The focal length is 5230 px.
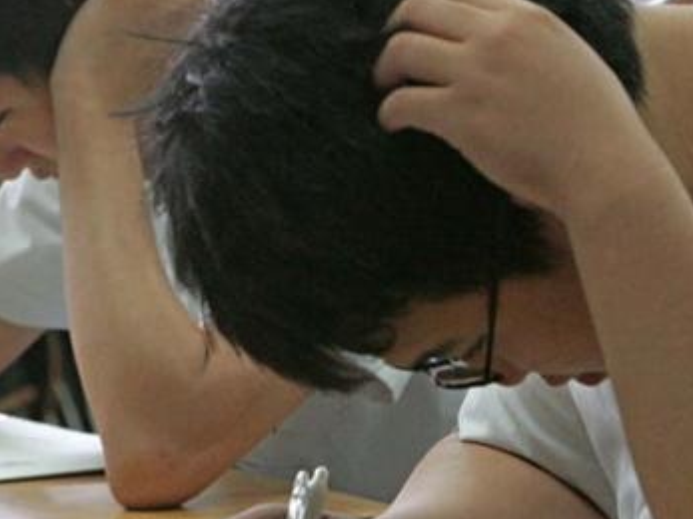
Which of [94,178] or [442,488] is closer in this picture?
[442,488]

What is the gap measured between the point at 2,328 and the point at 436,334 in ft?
7.03

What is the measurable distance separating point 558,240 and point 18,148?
1.49 metres

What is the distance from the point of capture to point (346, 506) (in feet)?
12.3

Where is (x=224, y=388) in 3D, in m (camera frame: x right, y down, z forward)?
(-0.09, 0.10, 3.91)

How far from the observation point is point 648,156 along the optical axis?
2.54m

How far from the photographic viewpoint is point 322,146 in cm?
247

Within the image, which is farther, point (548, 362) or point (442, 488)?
point (442, 488)

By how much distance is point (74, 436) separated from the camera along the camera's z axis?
4402 mm

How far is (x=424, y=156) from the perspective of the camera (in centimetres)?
250

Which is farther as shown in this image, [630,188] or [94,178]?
[94,178]

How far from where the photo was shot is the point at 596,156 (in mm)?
2521

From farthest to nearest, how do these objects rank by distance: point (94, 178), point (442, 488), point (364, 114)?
1. point (94, 178)
2. point (442, 488)
3. point (364, 114)

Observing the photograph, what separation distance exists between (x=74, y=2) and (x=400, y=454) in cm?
51

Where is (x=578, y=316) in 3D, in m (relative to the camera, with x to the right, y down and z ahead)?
(0.12, 0.03, 2.64)

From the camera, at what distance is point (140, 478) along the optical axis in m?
3.86

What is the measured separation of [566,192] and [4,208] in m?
2.17

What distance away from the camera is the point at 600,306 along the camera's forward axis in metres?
2.55

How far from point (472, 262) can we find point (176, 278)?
185 mm

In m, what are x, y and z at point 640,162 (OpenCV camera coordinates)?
(0.14, -0.05, 2.53)

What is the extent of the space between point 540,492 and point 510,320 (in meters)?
0.73

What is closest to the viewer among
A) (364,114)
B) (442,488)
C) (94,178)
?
(364,114)

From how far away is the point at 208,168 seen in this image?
8.27ft
